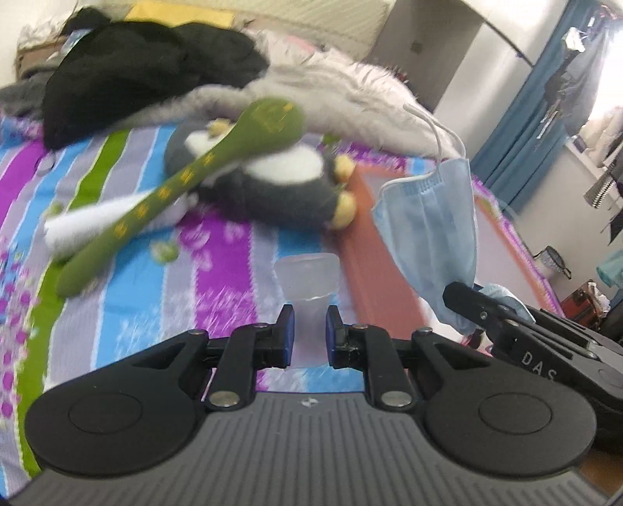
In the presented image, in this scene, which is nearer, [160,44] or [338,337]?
[338,337]

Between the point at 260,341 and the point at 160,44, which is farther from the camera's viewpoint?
the point at 160,44

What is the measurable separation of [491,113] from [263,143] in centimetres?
230.3

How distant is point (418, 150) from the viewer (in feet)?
2.693

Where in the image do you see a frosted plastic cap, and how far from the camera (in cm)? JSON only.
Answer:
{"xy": [306, 274], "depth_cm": 14.9}

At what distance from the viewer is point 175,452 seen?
1.58 inches

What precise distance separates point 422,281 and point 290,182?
10.70 inches

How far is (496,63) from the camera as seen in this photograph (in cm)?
148.0

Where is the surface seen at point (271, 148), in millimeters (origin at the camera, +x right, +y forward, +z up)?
(-58, 415, 144)

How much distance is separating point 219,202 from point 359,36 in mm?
1887

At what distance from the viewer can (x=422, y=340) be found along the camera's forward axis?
8.9 centimetres

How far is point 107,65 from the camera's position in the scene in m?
0.384

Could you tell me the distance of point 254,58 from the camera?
0.785m

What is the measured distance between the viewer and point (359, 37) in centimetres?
163.0

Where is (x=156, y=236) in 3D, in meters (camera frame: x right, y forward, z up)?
(-0.220, 0.375, 0.011)

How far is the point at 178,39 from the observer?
19.06 inches

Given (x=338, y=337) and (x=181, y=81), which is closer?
(x=338, y=337)

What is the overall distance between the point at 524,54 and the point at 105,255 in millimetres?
2632
